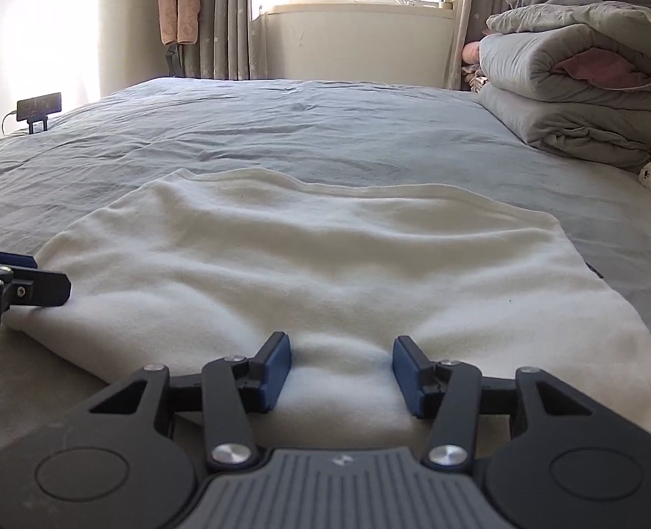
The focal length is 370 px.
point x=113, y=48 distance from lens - 183 cm
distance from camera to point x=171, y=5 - 189 cm
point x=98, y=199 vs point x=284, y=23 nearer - point x=98, y=199
